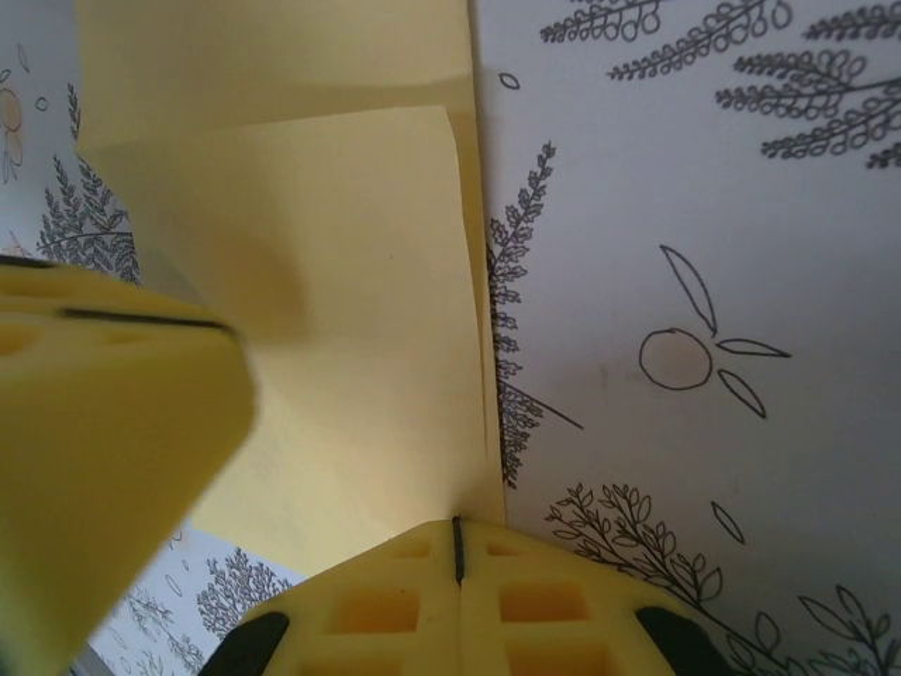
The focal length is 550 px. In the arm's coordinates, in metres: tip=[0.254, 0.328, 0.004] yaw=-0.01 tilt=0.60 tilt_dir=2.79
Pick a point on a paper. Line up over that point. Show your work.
Paper: pixel (373, 444)
Going straight down, the gripper lands at: (461, 547)
Offset right in the picture ≈ -0.017 m
Offset up in the picture ≈ 0.016 m
Picture right, in the arm's axes = (cos(yaw), sin(yaw)) = (cos(-0.01), sin(-0.01)) = (1.000, -0.010)
Picture up, in the arm's axes = (-sin(yaw), cos(yaw)) = (0.010, 1.000)
Move = offset right × picture right + offset up × picture up = -0.017 × (1.000, -0.010) + 0.016 × (0.010, 1.000) = (-0.017, 0.016) m
Goal = tip + move = (0.254, 0.328) + (-0.017, 0.016) = (0.237, 0.344) m
Length of the move = √((-0.017)² + 0.016²) = 0.023 m
Lined up already (within 0.02 m)? 0.023 ≥ 0.02, so no
